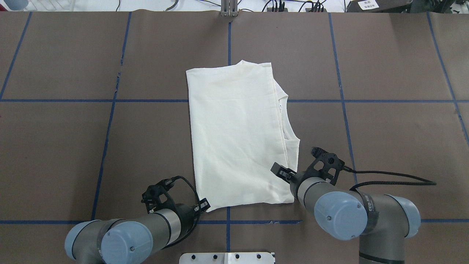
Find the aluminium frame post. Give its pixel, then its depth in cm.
(229, 8), 99.1 cm
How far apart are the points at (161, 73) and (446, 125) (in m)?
1.010
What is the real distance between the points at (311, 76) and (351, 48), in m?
0.207
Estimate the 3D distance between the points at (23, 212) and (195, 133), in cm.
55.4
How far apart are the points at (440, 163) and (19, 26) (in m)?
1.597
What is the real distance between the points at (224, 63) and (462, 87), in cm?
87.1
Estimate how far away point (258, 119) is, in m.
0.870
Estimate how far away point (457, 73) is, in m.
0.942
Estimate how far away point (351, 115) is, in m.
0.886
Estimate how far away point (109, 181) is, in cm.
79.3
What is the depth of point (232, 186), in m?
0.770
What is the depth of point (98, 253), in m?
0.473
